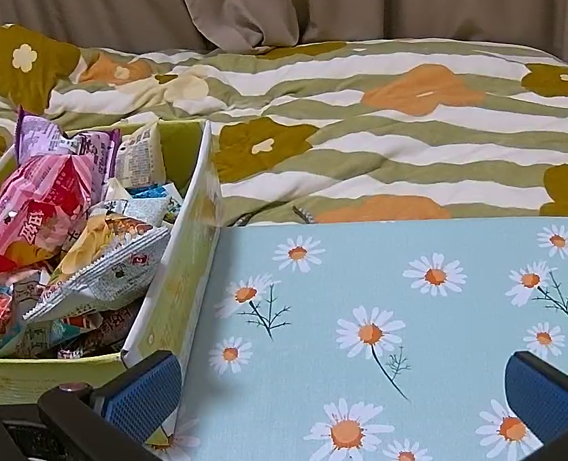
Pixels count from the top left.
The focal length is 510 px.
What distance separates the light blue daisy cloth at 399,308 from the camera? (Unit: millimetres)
around 456 mm
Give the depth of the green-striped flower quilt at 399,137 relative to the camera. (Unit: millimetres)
around 986 mm
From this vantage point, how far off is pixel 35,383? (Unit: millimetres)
around 313 mm
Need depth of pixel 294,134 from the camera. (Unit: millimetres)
around 1038 mm
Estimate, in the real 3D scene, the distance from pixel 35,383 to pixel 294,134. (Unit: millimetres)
around 810 mm
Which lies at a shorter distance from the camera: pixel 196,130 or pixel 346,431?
pixel 346,431
